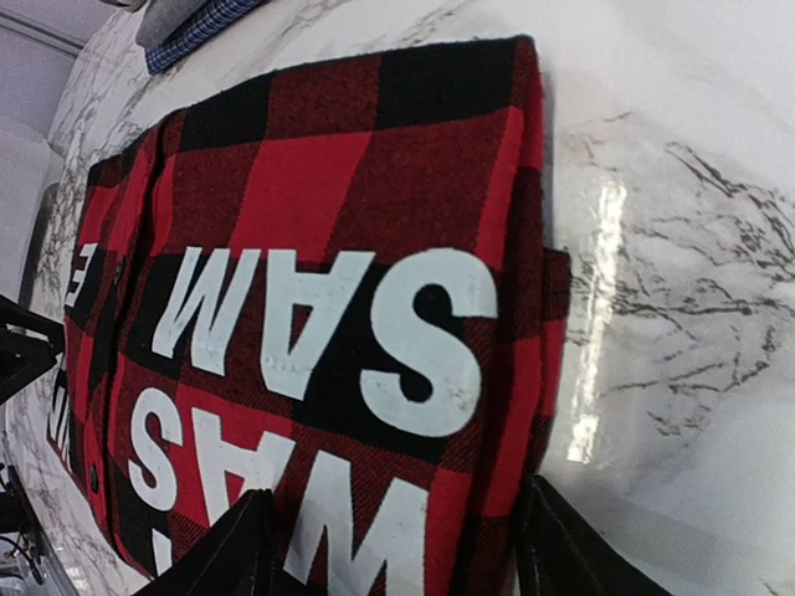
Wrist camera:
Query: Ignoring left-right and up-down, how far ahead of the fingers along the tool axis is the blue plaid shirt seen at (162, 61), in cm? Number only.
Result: 22.5
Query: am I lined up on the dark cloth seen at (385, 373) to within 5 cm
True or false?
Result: true
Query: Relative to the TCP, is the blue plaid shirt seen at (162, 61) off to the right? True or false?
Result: false
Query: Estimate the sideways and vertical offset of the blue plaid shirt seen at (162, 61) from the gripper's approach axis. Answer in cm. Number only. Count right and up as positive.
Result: -15.7, 12.9
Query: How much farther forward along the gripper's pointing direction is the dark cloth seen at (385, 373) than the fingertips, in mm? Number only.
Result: 7
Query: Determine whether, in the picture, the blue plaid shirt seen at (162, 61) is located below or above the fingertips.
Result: above
